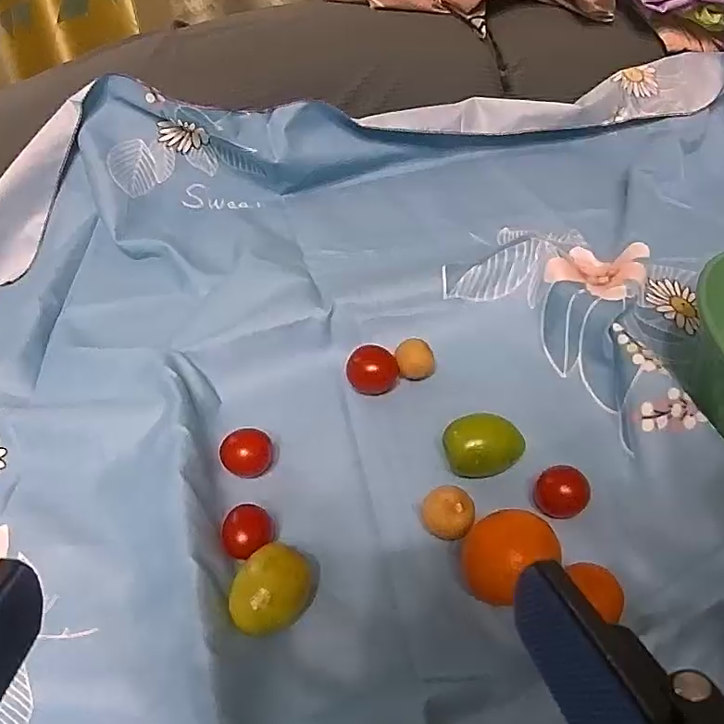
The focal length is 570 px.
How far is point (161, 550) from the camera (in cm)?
27.8
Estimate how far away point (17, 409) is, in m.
0.38
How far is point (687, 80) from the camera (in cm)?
49.5
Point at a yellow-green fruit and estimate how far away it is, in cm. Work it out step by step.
Position in the image: (270, 593)
Opposite edges: (239, 630), (300, 554)
Size in the image = √((300 - 239)² + (630 - 554)²) = 97 px
Physical size ≈ 4.5 cm
Distance = focal length · physical size / size in the image = 570 · 4.5 / 97 = 26.4 cm
